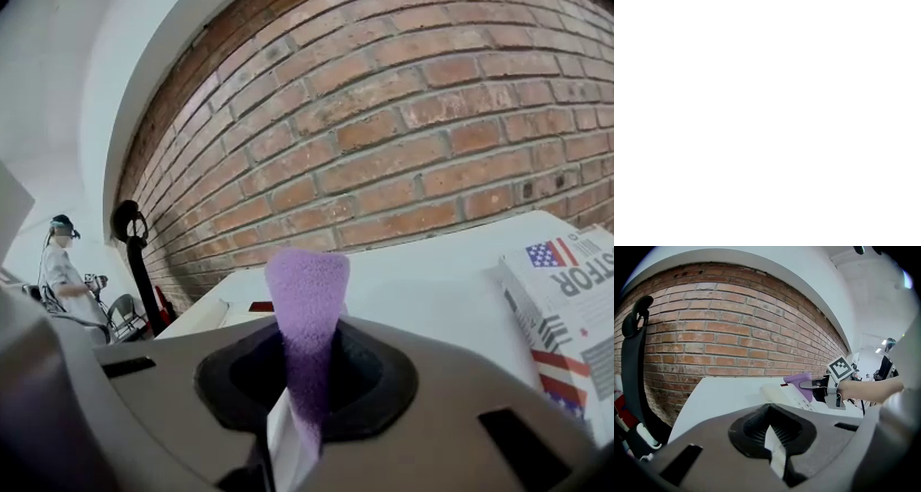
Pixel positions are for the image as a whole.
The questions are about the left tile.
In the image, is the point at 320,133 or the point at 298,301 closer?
the point at 298,301

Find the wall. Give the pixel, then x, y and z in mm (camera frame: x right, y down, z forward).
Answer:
(421, 134), at (189, -180, 209)

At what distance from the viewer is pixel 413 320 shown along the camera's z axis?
0.16m

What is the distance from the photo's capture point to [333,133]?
26.0 centimetres

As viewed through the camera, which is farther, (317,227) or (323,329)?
(317,227)

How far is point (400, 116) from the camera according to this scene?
20.7 centimetres

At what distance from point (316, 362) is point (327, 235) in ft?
0.97

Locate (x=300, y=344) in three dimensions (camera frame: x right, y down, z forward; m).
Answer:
(-0.004, 0.048, 0.076)

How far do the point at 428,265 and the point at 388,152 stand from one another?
0.641 feet

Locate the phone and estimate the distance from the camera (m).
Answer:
(206,321), 0.159 m

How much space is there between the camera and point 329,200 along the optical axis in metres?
0.32

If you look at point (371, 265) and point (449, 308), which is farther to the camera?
point (371, 265)

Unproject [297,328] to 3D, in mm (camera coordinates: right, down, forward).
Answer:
(-5, 39, 76)

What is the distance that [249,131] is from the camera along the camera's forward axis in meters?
0.31

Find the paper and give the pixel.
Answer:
(599,321)

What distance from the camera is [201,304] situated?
1.288 feet

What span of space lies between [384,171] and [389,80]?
161 millimetres

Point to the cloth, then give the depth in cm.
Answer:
(306, 304), 7.6 cm

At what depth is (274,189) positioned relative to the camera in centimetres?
35.5

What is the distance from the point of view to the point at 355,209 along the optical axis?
31.1 centimetres

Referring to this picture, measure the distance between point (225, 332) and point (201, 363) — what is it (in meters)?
0.03
